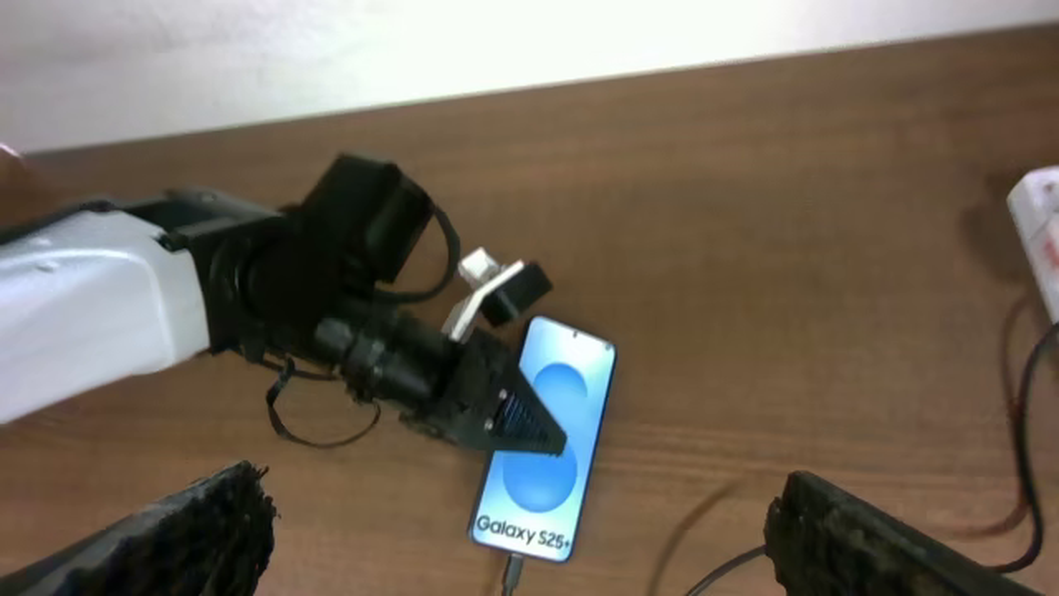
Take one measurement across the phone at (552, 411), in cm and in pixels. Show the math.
Physical size ≈ 16.9 cm
Endpoints: (517, 551), (573, 328)
Size in the image = sqrt((573 - 517)^2 + (551 - 328)^2) = 230 px
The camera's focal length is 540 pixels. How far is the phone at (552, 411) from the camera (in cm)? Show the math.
Distance = focal length * physical size / size in the image = 540 * 16.9 / 230 = 39.7 cm
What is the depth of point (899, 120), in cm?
47.8
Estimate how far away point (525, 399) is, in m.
0.326
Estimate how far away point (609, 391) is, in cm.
41.8
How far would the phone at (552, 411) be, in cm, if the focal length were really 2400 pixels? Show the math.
Distance = focal length * physical size / size in the image = 2400 * 16.9 / 230 = 176.3 cm
